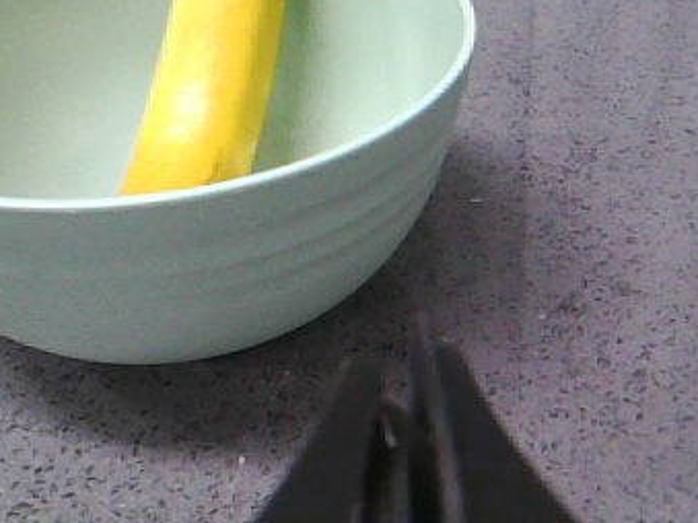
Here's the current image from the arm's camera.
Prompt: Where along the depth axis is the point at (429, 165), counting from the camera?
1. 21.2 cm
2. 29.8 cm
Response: 2

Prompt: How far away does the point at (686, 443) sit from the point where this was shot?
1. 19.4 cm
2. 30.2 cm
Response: 2

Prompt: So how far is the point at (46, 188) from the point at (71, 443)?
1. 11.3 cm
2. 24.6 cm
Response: 1

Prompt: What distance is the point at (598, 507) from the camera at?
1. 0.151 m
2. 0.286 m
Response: 2

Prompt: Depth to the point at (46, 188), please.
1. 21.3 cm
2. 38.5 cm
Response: 2

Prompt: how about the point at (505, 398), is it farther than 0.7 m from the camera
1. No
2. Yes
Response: 1

